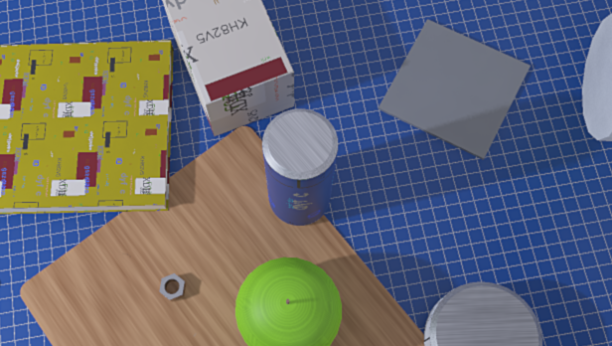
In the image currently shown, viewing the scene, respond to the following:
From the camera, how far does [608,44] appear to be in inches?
17.96

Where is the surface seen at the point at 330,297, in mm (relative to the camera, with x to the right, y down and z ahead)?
(18, 93, 549)

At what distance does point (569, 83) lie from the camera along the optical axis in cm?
68.0

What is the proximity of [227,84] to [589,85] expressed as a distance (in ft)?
0.892

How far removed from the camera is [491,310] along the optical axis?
1.889 feet

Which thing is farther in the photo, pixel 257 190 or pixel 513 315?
pixel 257 190

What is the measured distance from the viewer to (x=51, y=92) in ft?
2.130

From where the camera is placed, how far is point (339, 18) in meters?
0.700

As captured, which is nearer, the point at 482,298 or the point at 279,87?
the point at 482,298

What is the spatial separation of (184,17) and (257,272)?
0.226 meters

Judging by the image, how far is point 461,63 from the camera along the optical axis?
0.682 metres

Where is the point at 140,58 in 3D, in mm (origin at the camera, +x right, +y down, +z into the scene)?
(-150, -104, 661)

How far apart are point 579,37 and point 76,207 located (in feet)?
1.577

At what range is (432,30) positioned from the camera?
692mm

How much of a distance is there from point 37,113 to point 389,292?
0.345m

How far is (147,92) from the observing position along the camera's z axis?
0.650 meters
